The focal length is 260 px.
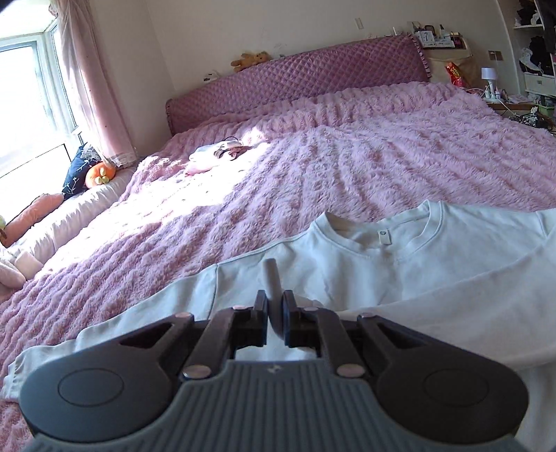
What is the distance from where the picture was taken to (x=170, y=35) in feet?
5.92

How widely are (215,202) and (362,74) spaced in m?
1.50

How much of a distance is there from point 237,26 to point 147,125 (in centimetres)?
113.6

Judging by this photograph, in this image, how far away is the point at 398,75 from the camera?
1462mm

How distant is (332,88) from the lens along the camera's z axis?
5.282 ft

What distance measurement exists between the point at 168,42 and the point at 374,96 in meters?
1.91

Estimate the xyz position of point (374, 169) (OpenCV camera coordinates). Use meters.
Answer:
(0.217, -0.128, 0.558)

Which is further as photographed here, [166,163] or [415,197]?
[166,163]

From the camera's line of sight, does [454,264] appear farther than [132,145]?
No

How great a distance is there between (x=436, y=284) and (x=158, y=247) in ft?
1.63

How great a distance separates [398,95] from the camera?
1.24 m

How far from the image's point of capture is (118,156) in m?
1.29

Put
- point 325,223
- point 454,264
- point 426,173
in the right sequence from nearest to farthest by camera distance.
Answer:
point 454,264 < point 325,223 < point 426,173

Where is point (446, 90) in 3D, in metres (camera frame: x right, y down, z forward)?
(0.941, -0.762, 1.097)

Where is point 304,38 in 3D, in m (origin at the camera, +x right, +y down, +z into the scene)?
(0.215, -1.514, 1.715)

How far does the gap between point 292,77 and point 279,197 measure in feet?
4.92

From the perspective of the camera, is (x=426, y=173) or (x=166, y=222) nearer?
(x=426, y=173)

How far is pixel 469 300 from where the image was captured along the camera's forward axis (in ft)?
0.63

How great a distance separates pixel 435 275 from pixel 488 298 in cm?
6.6

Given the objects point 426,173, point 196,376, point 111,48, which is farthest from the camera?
point 111,48

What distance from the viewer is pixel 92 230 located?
0.86m

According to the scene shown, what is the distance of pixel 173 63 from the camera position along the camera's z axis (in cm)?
194.8

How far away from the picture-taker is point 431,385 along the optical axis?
1.77 inches
